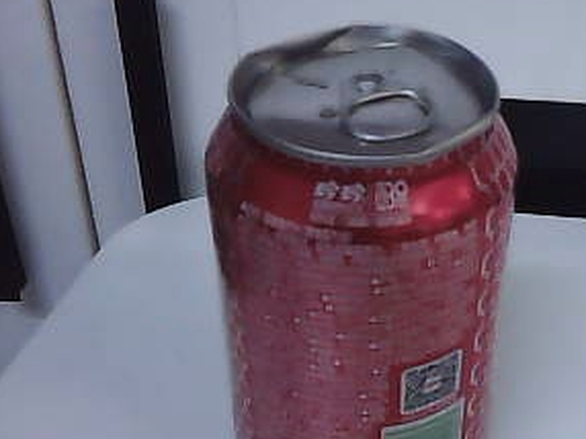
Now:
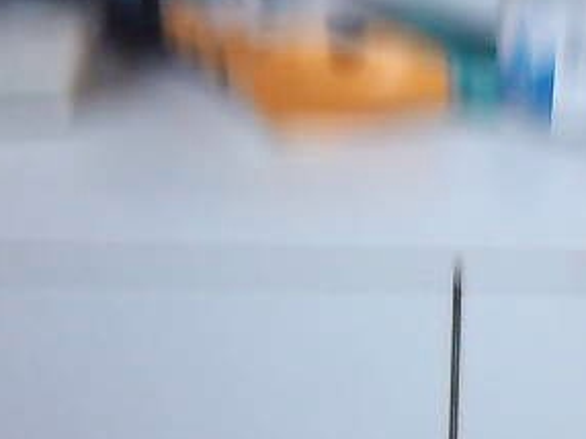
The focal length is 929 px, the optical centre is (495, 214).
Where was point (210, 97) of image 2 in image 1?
out of view
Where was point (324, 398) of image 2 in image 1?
out of view
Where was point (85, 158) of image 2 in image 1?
out of view
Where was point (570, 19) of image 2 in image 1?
out of view
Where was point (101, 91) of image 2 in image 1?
out of view
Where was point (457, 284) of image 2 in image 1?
out of view
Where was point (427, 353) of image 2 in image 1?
out of view
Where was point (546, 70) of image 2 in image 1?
out of view
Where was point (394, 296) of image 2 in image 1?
out of view
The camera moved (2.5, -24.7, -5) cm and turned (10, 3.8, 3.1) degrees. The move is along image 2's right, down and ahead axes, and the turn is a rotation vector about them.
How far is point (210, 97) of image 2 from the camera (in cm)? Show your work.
In image 1: out of view, so can't triangulate
Depth: about 45.1 cm
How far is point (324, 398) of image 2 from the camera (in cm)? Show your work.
In image 1: out of view, so can't triangulate
Depth: about 32.9 cm
